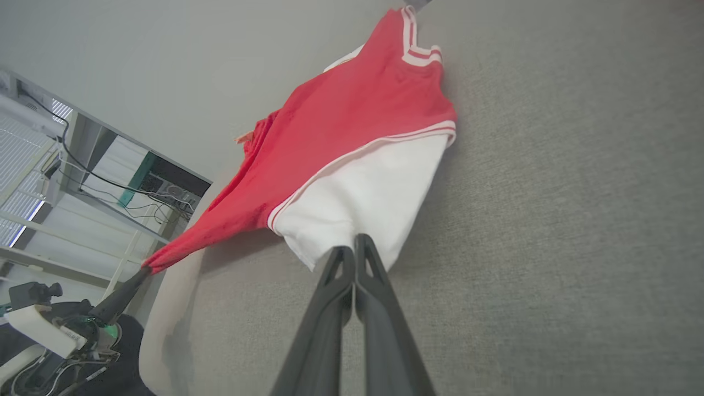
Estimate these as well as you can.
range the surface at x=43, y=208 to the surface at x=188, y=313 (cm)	192.8
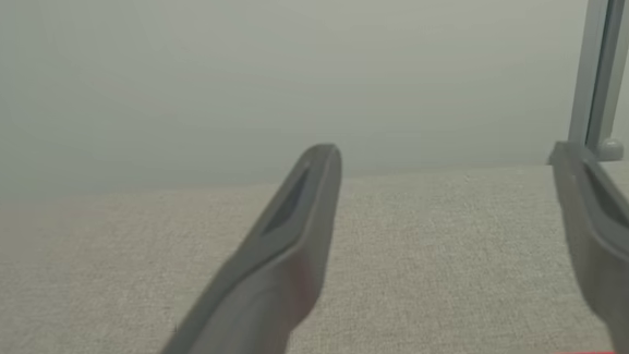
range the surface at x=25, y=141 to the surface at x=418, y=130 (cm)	41.9
